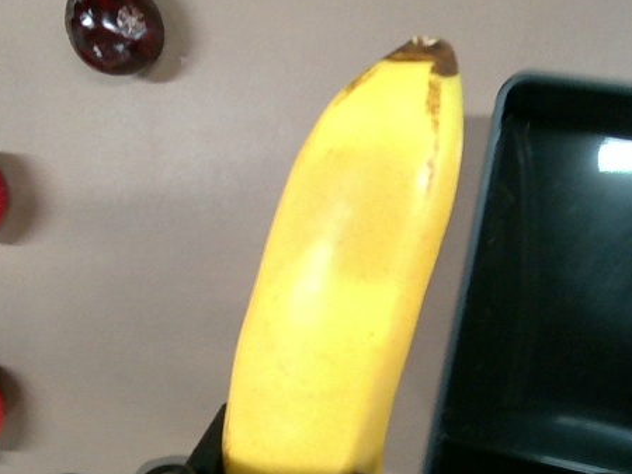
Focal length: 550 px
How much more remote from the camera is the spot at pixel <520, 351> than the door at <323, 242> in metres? I can't answer that: there isn't a door in the photo.
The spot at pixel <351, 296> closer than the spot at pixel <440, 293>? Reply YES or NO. YES
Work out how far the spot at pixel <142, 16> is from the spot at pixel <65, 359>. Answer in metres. 0.27 meters
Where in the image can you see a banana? <341, 326>
